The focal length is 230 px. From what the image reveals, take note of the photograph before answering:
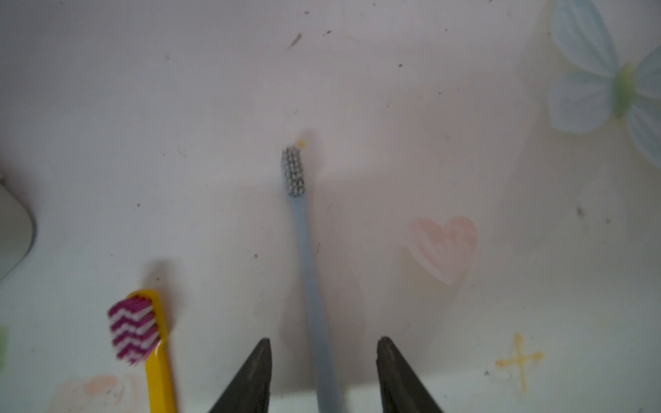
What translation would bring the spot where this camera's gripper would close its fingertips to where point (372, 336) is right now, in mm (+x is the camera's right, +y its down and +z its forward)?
(22, 4, 16)

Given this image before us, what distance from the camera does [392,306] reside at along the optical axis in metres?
0.113

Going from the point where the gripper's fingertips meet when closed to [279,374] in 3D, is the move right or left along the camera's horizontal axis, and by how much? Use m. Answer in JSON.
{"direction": "left", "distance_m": 0.022}

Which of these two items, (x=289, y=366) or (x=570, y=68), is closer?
(x=289, y=366)

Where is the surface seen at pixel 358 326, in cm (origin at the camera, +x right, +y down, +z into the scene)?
(1.6, 5.0, 11.1)

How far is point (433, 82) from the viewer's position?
0.407 feet

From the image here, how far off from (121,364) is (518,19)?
0.260 meters

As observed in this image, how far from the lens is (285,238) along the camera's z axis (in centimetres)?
11.1

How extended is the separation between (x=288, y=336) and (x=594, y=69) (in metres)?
0.218

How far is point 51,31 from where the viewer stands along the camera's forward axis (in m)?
0.108

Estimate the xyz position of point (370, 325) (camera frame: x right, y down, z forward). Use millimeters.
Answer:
(22, 50, 112)

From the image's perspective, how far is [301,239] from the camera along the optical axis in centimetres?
11.1

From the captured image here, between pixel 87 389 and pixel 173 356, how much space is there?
0.036m

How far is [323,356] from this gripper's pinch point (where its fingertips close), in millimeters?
17

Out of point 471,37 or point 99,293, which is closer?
point 99,293

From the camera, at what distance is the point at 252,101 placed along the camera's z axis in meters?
0.114

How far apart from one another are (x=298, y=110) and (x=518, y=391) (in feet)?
0.565

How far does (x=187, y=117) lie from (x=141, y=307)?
80mm

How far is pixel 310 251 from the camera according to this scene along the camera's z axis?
0.365 feet

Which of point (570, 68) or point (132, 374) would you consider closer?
point (132, 374)

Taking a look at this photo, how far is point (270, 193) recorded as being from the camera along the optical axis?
0.112 m

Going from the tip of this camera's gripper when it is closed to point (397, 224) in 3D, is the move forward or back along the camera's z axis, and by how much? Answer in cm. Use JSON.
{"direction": "forward", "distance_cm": 2.1}

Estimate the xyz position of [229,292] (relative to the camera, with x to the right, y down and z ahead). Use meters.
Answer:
(-0.044, 0.033, 0.107)

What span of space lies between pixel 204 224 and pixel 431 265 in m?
0.112

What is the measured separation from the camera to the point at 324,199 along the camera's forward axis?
114 mm
